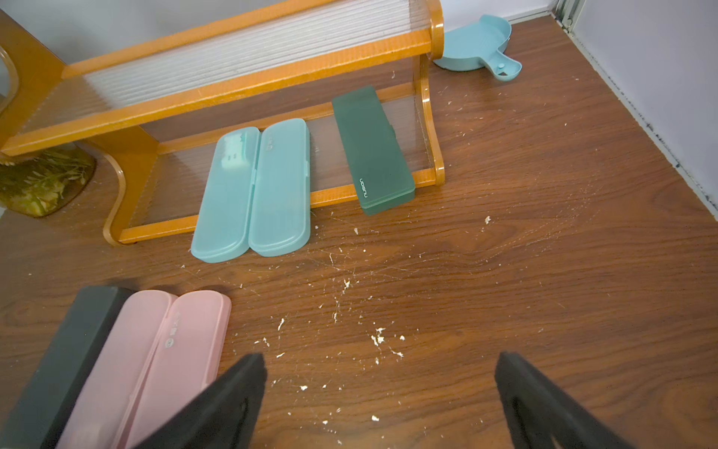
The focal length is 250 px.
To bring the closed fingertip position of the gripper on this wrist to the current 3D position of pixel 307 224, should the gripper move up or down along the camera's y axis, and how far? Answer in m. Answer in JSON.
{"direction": "up", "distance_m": 0.052}

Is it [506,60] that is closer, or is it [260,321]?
[260,321]

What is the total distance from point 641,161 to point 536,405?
0.399 meters

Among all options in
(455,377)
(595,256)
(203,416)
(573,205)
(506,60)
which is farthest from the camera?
(506,60)

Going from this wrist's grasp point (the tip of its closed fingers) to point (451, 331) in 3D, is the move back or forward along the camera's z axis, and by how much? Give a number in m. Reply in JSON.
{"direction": "forward", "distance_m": 0.171}

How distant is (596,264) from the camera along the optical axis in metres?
0.269

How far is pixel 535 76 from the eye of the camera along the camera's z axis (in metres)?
0.411

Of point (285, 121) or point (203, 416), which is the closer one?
point (203, 416)

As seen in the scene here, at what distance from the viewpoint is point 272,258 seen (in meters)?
0.349

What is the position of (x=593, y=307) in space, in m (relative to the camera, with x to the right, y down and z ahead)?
(0.225, 0.077, 0.252)

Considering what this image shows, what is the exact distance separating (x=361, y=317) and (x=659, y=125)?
508 millimetres

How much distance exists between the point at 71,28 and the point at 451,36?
690 mm

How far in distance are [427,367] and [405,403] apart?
38mm

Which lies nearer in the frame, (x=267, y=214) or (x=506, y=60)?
(x=267, y=214)

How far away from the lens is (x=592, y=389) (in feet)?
0.735

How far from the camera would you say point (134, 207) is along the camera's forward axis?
41.7cm

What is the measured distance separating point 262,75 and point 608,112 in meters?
0.457

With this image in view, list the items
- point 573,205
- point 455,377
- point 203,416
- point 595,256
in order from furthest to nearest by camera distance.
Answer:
point 573,205, point 595,256, point 455,377, point 203,416

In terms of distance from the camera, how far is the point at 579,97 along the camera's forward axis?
0.376m

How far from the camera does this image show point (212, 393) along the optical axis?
0.238 ft

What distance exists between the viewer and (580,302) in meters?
0.256

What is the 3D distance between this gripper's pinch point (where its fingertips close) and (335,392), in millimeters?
203

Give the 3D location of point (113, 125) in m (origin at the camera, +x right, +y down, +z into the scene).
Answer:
(-0.287, -0.105, 0.281)

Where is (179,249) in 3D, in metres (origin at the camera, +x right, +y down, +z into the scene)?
(-0.296, 0.034, 0.391)

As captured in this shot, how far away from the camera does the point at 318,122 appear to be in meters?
0.433

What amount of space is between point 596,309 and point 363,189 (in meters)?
0.271

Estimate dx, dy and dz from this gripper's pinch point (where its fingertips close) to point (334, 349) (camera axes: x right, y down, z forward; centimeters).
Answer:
(-3.9, 7.8, 18.5)
